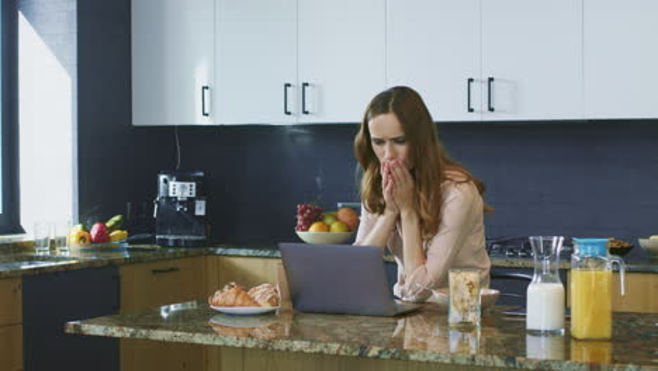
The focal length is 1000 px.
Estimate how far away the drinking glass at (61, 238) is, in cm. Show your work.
Edges: (62, 221), (64, 250)
Actual size ≈ 13.6 cm
Size in the image = √((64 - 62)² + (250 - 221)²) = 29 px
Depth = focal length · actual size / size in the image = 1000 · 13.6 / 29 = 469.0 cm
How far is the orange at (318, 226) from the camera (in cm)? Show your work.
Edges: (308, 228), (329, 228)
Actual size ≈ 9.8 cm
Size in the image = 329 - 308 = 21 px
Depth = focal length · actual size / size in the image = 1000 · 9.8 / 21 = 466.7 cm
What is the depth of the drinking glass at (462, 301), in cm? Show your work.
Edges: (465, 268), (464, 327)
Actual size ≈ 13.1 cm
Size in the image = √((465 - 464)² + (327 - 268)²) = 59 px
Depth = focal length · actual size / size in the image = 1000 · 13.1 / 59 = 222.0 cm
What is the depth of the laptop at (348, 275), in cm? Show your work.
Edges: (290, 299), (418, 305)
Actual size ≈ 31.2 cm
Size in the image = √((418 - 290)² + (305 - 299)²) = 128 px
Depth = focal length · actual size / size in the image = 1000 · 31.2 / 128 = 243.8 cm
